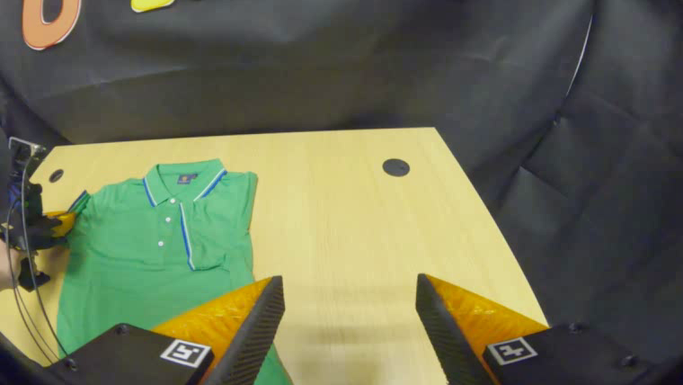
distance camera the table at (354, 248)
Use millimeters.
422 millimeters.
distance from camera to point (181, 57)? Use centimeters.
47.3 centimeters.
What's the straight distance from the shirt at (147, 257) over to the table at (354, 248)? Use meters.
0.326 meters.
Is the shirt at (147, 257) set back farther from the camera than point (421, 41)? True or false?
False.
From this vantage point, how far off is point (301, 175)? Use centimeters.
54.3 centimeters.
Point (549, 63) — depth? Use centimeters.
50.7 centimeters.
